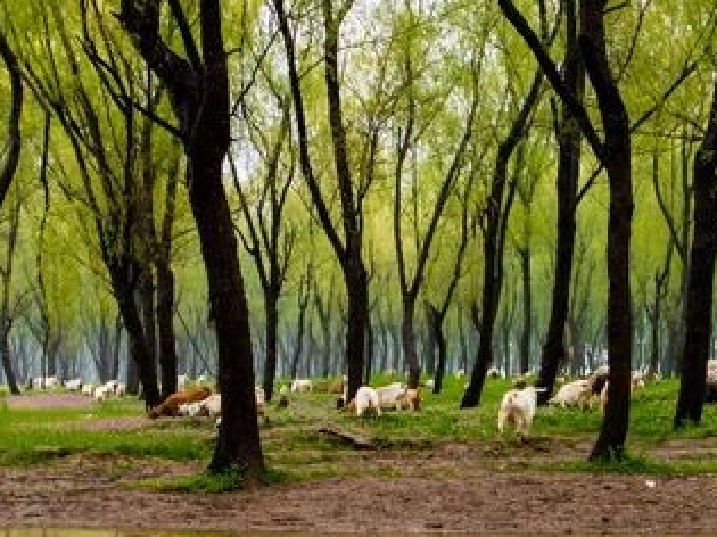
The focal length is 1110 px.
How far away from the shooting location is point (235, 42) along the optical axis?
23.5 m

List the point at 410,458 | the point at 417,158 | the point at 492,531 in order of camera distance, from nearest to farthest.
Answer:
the point at 492,531 → the point at 410,458 → the point at 417,158

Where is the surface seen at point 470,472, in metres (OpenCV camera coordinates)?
(1.30, 2.38, 12.78)

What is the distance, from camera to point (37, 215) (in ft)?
122

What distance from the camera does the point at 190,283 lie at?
55.3 meters

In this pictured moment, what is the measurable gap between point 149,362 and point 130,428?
5.16m

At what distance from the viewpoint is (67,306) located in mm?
42410

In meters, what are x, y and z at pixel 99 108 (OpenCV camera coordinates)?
(-5.69, -3.50, 24.93)

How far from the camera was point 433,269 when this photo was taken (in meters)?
44.0

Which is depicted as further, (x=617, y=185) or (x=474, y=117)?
(x=474, y=117)

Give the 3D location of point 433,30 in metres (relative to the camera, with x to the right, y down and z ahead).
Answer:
(1.61, -5.01, 23.90)

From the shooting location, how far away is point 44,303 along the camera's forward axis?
121 ft

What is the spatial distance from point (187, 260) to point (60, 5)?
25.1m

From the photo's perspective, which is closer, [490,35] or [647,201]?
[490,35]

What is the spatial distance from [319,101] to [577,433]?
1571 cm

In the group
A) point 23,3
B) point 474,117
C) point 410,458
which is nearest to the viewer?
point 410,458

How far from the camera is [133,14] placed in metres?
11.7

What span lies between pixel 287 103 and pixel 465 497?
16.2 m

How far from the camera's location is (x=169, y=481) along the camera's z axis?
11.8 m

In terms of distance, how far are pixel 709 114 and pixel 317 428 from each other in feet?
24.5

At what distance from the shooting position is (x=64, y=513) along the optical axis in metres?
10.3

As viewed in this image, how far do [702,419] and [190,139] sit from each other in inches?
340

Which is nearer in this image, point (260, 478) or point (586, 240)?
point (260, 478)
